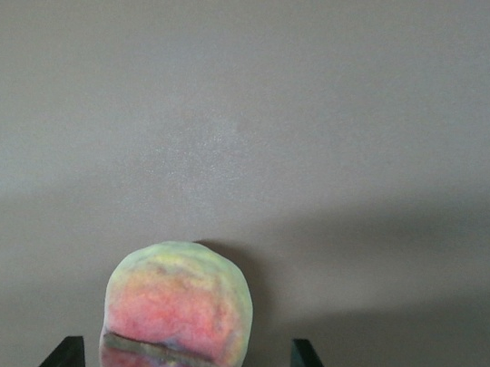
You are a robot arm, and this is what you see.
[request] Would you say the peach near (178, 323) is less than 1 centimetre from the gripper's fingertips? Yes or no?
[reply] no
